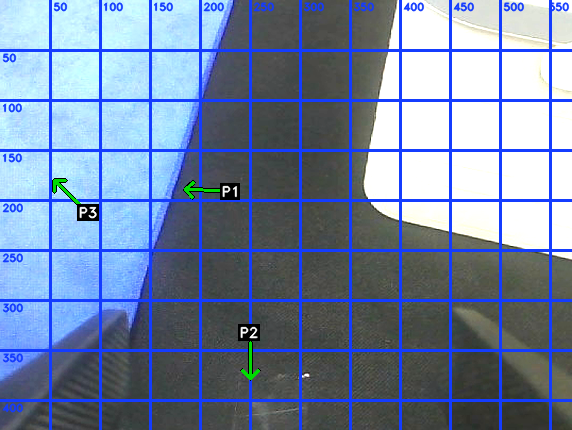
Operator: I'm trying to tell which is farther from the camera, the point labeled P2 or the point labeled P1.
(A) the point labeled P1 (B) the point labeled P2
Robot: A
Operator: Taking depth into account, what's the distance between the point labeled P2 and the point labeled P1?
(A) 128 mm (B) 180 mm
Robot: A
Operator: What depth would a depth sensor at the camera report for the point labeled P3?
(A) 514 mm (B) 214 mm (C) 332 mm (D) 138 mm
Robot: C
